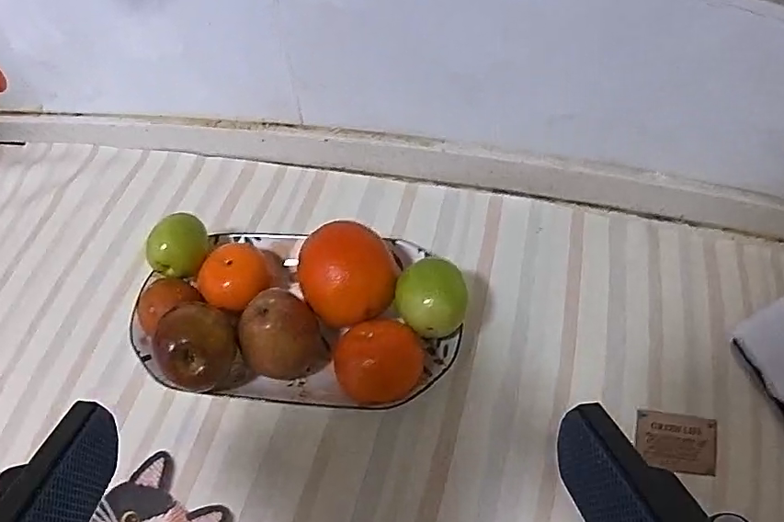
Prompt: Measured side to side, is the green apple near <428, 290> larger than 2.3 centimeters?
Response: yes

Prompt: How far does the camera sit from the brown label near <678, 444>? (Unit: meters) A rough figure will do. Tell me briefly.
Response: Along the camera's viewing axis, the brown label near <678, 444> is 0.36 meters out.

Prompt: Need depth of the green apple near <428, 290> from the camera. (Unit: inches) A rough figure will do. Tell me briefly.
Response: Seen from the camera, the green apple near <428, 290> lies at a depth of 16 inches.

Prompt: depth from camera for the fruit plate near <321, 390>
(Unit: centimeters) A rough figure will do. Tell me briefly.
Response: The fruit plate near <321, 390> sits 43 centimeters from the camera.

